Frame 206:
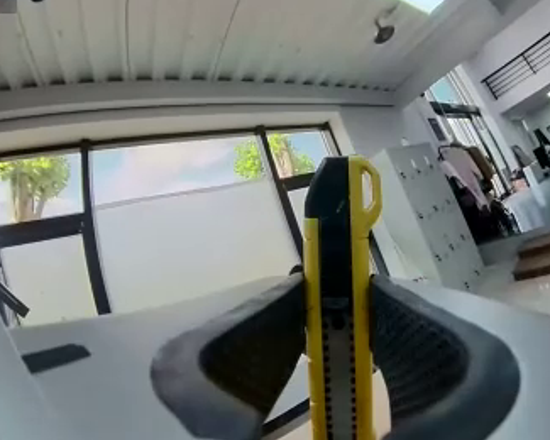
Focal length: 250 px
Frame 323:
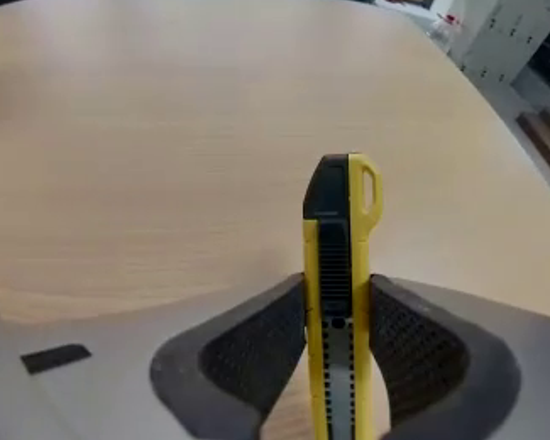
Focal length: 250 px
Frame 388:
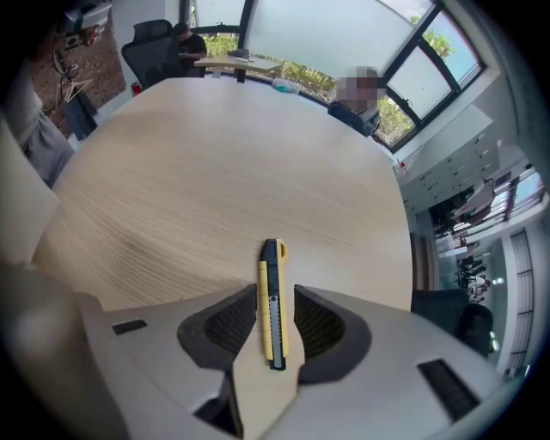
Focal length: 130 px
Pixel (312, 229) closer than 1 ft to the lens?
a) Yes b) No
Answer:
a
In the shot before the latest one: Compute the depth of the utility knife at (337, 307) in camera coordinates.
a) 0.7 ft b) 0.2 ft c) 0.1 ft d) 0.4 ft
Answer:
d
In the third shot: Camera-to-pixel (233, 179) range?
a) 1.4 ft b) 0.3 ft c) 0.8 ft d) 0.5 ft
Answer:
d
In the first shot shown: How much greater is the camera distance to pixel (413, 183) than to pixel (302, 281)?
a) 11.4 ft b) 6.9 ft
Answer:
b
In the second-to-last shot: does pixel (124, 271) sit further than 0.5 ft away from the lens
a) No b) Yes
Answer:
b
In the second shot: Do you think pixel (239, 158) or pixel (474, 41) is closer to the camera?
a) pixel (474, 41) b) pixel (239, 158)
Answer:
b
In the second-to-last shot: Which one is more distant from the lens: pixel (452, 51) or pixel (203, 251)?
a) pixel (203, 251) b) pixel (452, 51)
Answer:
b
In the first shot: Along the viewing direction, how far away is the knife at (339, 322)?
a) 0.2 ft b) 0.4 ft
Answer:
b
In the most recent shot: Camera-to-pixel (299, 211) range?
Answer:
0.5 ft
